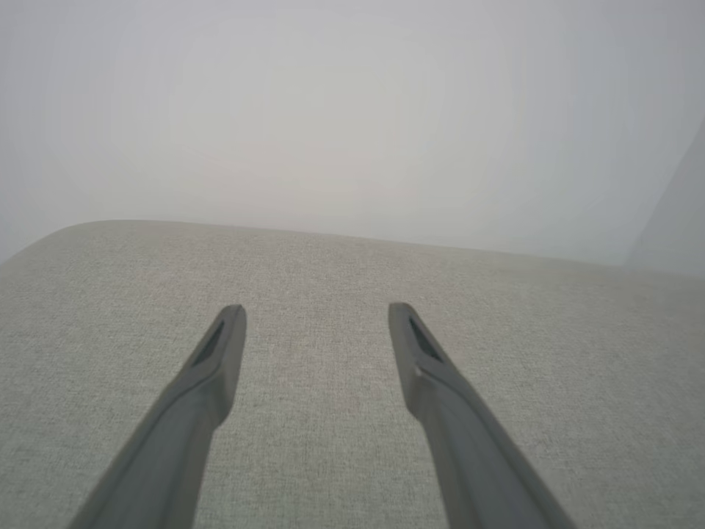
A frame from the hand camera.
[request] Can you tell me whether point (644,447) or point (680,123) is closer to the camera? Reply in plain English.
[reply] Point (644,447) is closer.
[request] Need depth of point (359,69) from the camera. (Unit: centimetres) Reply in plain English.
[reply] 54.4 cm.
[request] Is point (643,123) set back farther from the camera than point (338,416)?
[reply] Yes
[request] How far apart, point to point, are point (644,447) and point (338,416), in centimetres? Reply in plain English.
[reply] Straight line: 20.6 cm.
[request] What's the distance from my viewpoint to point (142,23), in centimetres? Reply in plain English.
[reply] Somewhere near 47.4 cm.
[request] Tell me how far into the scene point (446,117) sits, measured from the camera. (Unit: centimetres) Reply in plain English.
[reply] 59.9 cm, roughly.
